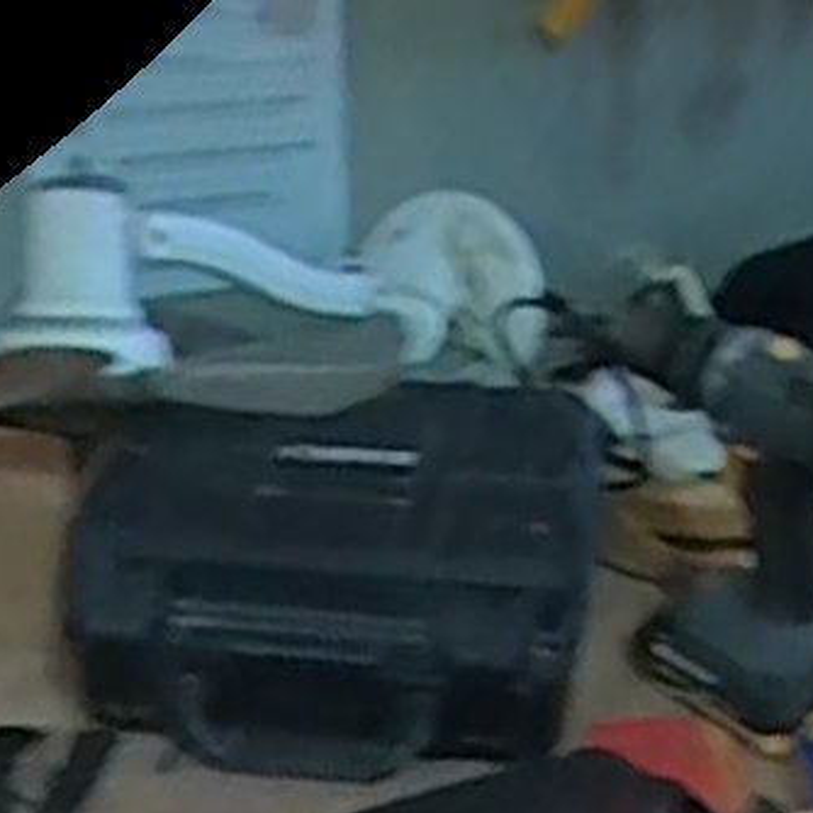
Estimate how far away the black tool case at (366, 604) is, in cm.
82.0
